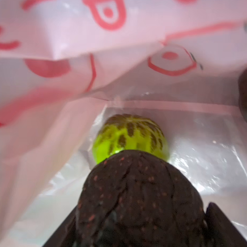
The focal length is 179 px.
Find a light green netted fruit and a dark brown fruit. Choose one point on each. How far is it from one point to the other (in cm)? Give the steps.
Light green netted fruit: at (129, 137), depth ≈ 15.6 cm
Dark brown fruit: at (139, 200), depth ≈ 6.6 cm
Offset across the image ≈ 1.5 cm
Depth offset = 15.6 - 6.6 = 9.0 cm
Straight-line distance = √(offset across the image² + depth offset²) = √(1.5² + 9.0²) = 9.1 cm
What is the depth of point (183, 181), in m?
0.07
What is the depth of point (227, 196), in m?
0.19
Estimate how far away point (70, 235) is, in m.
0.08
